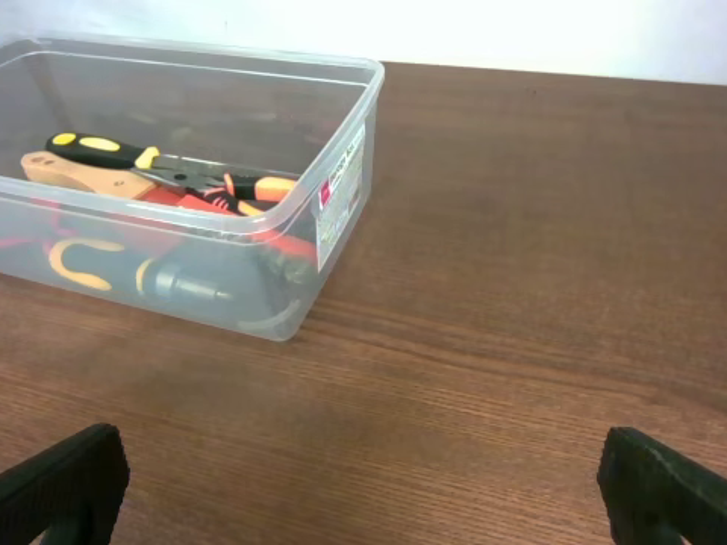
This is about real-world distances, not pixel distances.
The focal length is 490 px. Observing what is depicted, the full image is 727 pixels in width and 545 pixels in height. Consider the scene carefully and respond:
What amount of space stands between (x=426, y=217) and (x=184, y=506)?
0.802 ft

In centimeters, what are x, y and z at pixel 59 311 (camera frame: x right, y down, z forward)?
(-19.4, 2.5, 31.1)

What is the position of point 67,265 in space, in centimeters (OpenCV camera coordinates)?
(-18.2, -0.4, 29.9)

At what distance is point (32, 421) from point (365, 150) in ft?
0.82

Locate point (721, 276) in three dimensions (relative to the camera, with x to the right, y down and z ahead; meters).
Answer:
(0.231, 0.002, 0.315)

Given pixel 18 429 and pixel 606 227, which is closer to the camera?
pixel 18 429

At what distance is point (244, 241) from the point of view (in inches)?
8.82

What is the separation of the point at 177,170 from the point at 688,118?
1.543 feet

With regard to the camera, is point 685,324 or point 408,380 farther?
point 685,324

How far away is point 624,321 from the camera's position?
11.45 inches

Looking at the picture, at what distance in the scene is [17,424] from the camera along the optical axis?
255 millimetres

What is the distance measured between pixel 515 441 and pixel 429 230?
0.16 m

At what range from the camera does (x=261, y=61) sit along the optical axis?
13.89 inches

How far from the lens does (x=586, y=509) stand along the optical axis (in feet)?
0.71

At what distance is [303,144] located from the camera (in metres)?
0.39

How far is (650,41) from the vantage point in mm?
507

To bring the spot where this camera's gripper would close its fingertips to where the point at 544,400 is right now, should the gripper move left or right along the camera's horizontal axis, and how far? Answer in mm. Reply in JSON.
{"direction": "right", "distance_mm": 95}

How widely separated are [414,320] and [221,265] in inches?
4.65

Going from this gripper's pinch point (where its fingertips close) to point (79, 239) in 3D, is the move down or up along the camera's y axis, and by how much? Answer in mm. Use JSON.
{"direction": "up", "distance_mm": 53}

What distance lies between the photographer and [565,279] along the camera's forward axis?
0.32 metres

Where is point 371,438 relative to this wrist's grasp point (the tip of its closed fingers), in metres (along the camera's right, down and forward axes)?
(0.005, 0.048, 0.149)

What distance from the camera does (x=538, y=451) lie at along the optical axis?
236 millimetres

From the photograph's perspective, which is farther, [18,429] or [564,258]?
[564,258]

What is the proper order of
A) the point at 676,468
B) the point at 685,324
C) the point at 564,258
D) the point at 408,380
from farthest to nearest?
the point at 564,258 > the point at 685,324 > the point at 408,380 > the point at 676,468

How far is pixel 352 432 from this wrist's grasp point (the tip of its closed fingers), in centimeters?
15.8

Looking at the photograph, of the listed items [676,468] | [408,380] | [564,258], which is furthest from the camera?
[564,258]

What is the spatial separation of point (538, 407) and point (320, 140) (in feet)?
0.80
